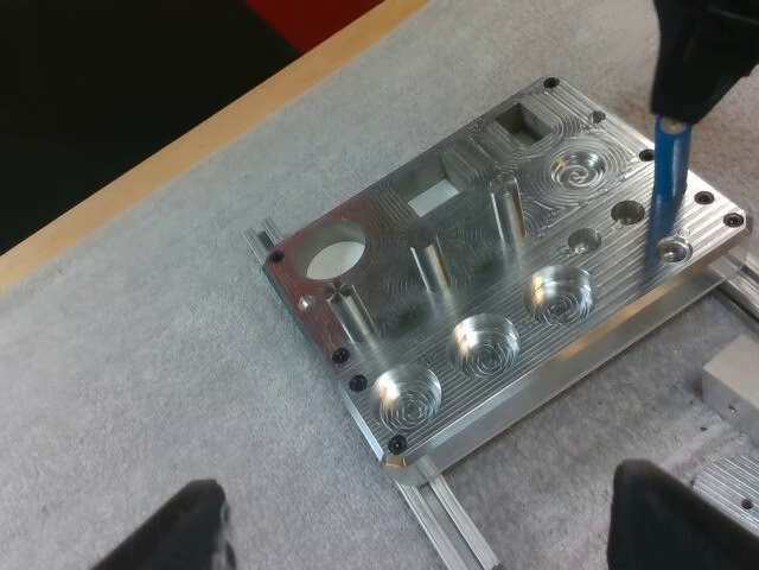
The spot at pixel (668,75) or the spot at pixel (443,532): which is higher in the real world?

The spot at pixel (668,75).

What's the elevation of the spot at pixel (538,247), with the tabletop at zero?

Around 57 mm.

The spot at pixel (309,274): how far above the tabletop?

Around 45 mm.

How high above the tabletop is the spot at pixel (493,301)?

Around 57 mm.

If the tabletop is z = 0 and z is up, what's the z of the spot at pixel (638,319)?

Around 42 mm.

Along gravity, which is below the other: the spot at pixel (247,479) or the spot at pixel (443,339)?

The spot at pixel (247,479).

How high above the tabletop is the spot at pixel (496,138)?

Around 57 mm.

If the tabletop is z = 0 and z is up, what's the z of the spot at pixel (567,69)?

Around 0 mm.

